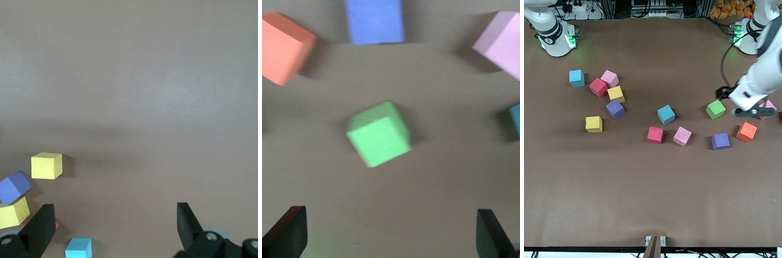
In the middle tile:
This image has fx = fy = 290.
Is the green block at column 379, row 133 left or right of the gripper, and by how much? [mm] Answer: 30 millimeters to the left.
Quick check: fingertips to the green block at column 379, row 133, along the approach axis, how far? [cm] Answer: 22.2 centimeters.
